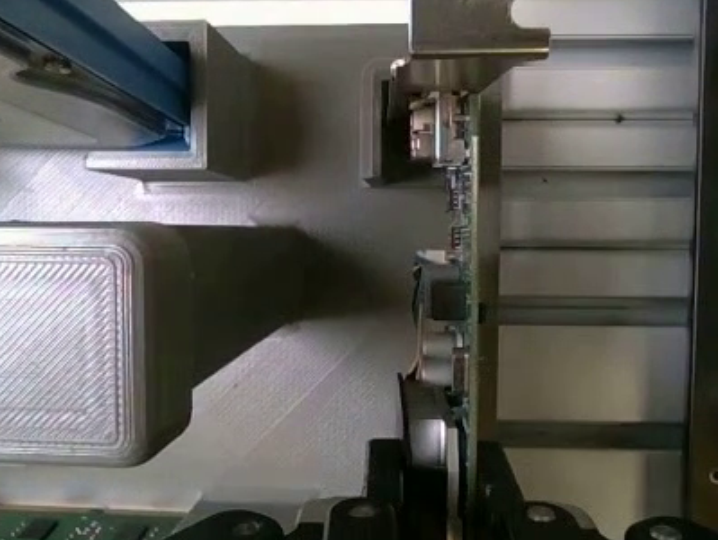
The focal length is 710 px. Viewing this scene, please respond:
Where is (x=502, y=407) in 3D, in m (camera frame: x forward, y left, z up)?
(0.225, -0.046, -0.044)

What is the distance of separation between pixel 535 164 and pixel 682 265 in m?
0.06

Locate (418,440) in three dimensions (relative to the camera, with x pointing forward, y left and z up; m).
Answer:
(0.144, -0.012, -0.035)

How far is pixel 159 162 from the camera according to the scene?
0.615 ft

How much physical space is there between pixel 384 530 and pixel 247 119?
140mm

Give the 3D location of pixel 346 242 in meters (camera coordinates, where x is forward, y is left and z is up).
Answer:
(0.220, 0.004, 0.009)

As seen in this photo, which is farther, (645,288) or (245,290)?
(645,288)

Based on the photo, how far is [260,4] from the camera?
226 mm

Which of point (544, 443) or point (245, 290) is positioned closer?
point (245, 290)

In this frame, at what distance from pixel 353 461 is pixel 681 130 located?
0.475 feet

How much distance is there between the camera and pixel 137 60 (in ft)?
0.51

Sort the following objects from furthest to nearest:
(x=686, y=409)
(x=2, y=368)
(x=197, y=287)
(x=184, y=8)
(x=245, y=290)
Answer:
(x=184, y=8), (x=686, y=409), (x=245, y=290), (x=197, y=287), (x=2, y=368)

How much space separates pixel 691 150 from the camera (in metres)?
0.22

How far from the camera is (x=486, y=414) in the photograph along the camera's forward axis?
21.7 cm

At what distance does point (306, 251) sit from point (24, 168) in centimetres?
9.5

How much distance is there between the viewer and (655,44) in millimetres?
215

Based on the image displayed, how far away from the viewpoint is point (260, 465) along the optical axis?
0.741 ft

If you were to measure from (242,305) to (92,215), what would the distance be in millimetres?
108

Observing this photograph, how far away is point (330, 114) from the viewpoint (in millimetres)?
219

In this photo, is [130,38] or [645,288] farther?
[645,288]

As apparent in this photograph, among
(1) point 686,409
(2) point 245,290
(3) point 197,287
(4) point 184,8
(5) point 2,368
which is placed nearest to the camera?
(5) point 2,368

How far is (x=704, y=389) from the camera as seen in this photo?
203 mm
